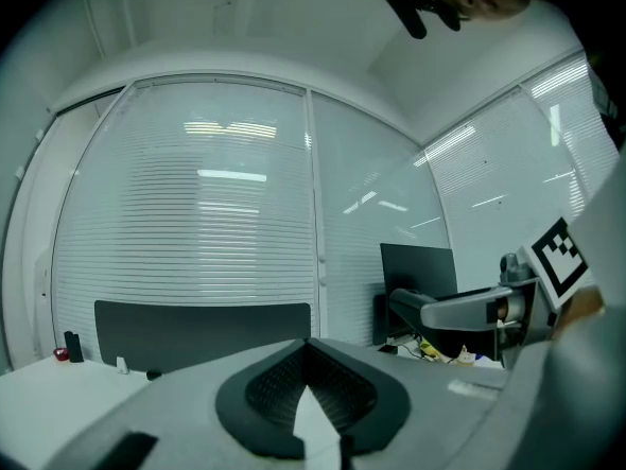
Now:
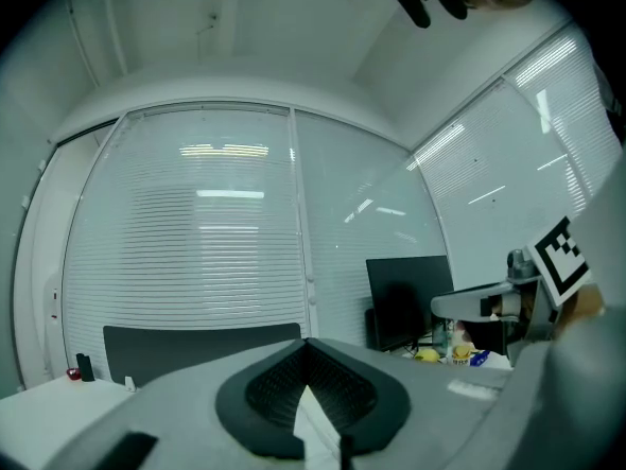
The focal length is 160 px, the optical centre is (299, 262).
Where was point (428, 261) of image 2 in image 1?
[438, 253]
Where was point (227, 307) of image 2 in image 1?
[232, 288]
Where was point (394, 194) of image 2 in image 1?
[403, 187]
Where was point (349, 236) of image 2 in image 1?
[360, 223]
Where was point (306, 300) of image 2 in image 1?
[316, 281]
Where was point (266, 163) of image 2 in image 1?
[277, 145]
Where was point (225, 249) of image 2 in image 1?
[232, 227]
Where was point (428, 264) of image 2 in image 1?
[438, 256]
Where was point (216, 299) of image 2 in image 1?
[221, 279]
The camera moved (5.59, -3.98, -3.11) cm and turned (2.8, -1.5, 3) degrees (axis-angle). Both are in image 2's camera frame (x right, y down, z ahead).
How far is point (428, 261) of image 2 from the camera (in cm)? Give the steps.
In image 1: (438, 253)
Lens distortion: too large to triangulate
Depth ≈ 68.7 cm
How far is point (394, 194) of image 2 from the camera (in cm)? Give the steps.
In image 1: (403, 187)
Lens distortion: too large to triangulate
Depth ≈ 97.5 cm
